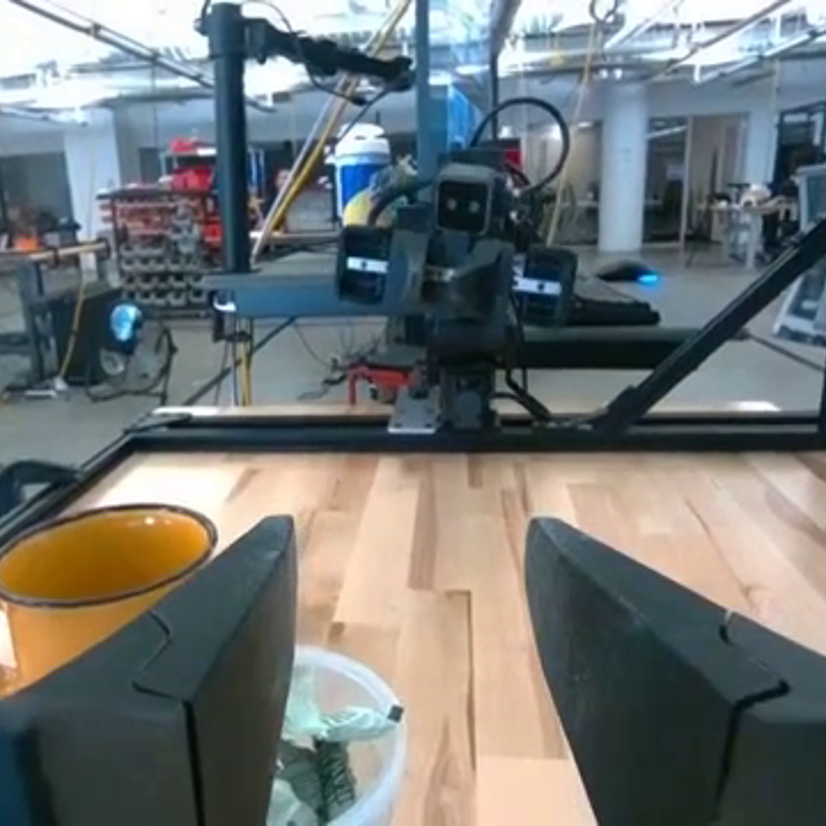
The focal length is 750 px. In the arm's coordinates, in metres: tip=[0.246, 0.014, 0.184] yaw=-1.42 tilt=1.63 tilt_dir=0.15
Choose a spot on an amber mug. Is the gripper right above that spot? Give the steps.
Amber mug: pixel (76, 577)
Where the gripper would land: below the picture
Gap right in the picture ≈ -0.145 m
Gap up in the picture ≈ 0.213 m
Picture right, in the arm's axes = (cos(yaw), sin(yaw)) = (cos(-1.42), sin(-1.42)) = (0.150, -0.989)
Picture up, in the arm's axes = (-sin(yaw), cos(yaw)) = (0.989, 0.150)
Move = gap right × picture right + gap up × picture up = -0.145 × (0.150, -0.989) + 0.213 × (0.989, 0.150) = (0.189, 0.175) m
New position = tip + move = (0.246, 0.014) + (0.189, 0.175) = (0.435, 0.189) m
Length of the move = √(0.189² + 0.175²) = 0.258 m
Lined up (within 0.02 m)? 0.258 ≥ 0.02, so no
